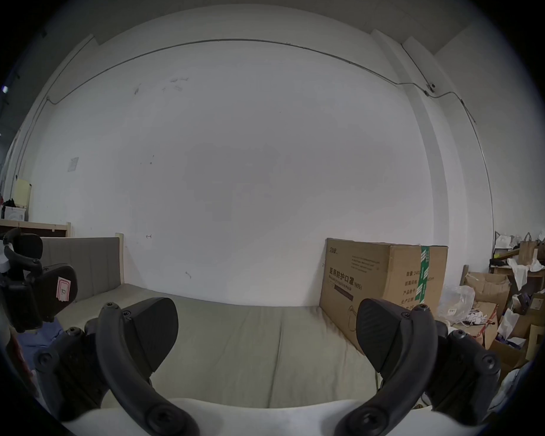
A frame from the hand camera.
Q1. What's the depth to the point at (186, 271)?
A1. Roughly 992 millimeters from the viewpoint.

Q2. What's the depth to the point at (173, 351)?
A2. Roughly 431 millimeters from the viewpoint.

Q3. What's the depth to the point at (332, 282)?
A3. Roughly 961 millimeters from the viewpoint.

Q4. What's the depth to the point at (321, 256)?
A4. Roughly 1100 millimeters from the viewpoint.

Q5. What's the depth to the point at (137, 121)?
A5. Roughly 1019 millimeters from the viewpoint.

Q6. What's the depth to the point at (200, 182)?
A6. Roughly 1047 millimeters from the viewpoint.

